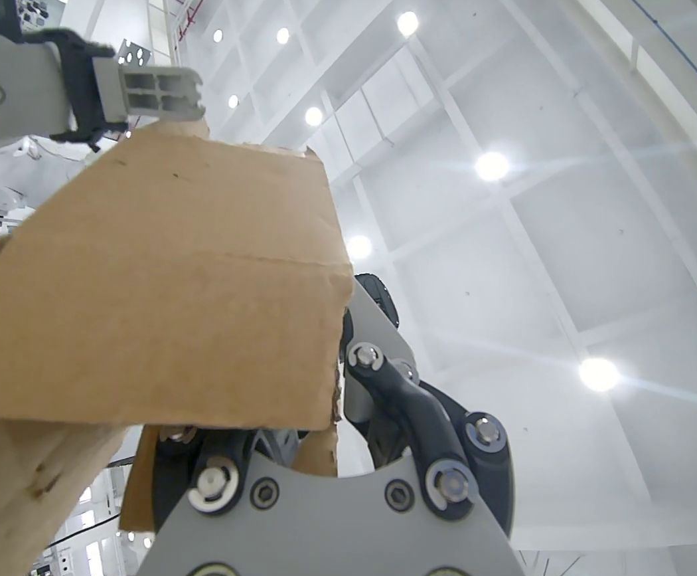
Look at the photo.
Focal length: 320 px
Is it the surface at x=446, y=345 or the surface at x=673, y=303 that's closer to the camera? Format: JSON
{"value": "surface at x=673, y=303"}
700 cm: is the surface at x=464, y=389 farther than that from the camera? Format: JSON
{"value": false}
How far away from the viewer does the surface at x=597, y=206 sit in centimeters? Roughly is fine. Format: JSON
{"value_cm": 338}
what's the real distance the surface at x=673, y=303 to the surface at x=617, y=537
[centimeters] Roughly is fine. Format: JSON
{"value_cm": 239}
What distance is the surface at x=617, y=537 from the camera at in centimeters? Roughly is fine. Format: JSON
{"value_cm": 312}
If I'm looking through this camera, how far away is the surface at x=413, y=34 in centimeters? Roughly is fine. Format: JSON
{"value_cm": 438}
